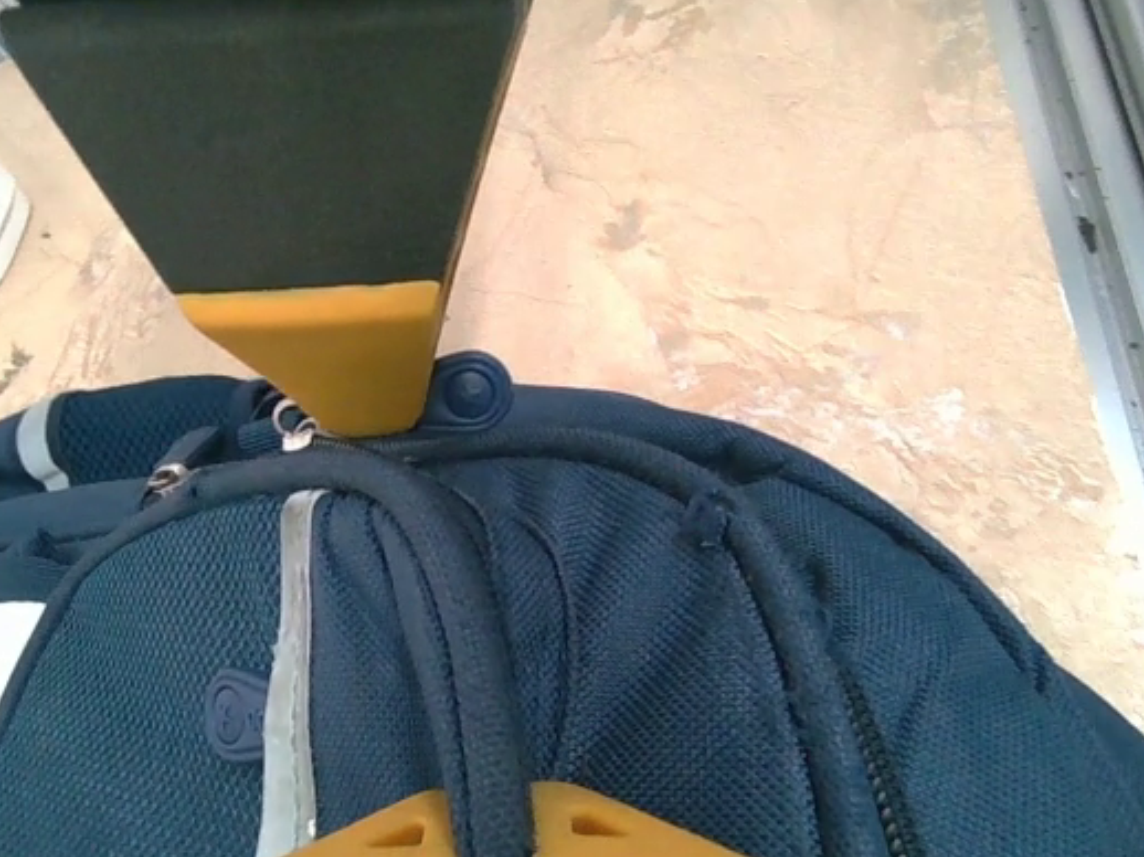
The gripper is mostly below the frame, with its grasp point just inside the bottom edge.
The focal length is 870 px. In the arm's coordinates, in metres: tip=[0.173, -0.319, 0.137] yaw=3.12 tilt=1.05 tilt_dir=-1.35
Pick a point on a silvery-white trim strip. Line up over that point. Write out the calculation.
Silvery-white trim strip: at (288, 776)
Where the gripper would land: (507, 837)
Gap right in the picture ≈ -0.028 m
Gap up in the picture ≈ 0.008 m
Picture right, in the arm's axes = (cos(yaw), sin(yaw)) = (cos(3.12), sin(3.12)) = (-1.000, 0.022)
Picture up, in the arm's axes = (-sin(yaw), cos(yaw)) = (-0.022, -1.000)
Move = gap right * picture right + gap up * picture up = -0.028 * (-1.000, 0.022) + 0.008 * (-0.022, -1.000) = (0.028, -0.009) m
Target = tip + move = (0.173, -0.319) + (0.028, -0.009) = (0.201, -0.328) m
Length of the move = sqrt(0.028^2 + (-0.009)^2) = 0.029 m
Lined up before moving (within 0.02 m)? 0.029 >= 0.02, so no
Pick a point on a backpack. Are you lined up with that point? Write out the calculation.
Backpack: at (228, 617)
Where the gripper would land: (507, 837)
Gap right in the picture ≈ -0.038 m
Gap up in the picture ≈ 0.029 m
Picture right, in the arm's axes = (cos(yaw), sin(yaw)) = (cos(3.12), sin(3.12)) = (-1.000, 0.022)
Picture up, in the arm's axes = (-sin(yaw), cos(yaw)) = (-0.022, -1.000)
Move = gap right * picture right + gap up * picture up = -0.038 * (-1.000, 0.022) + 0.029 * (-0.022, -1.000) = (0.037, -0.030) m
Target = tip + move = (0.173, -0.319) + (0.037, -0.030) = (0.210, -0.349) m
Length of the move = sqrt(0.037^2 + (-0.030)^2) = 0.048 m
Lined up (within 0.02 m)? 0.048 >= 0.02, so no
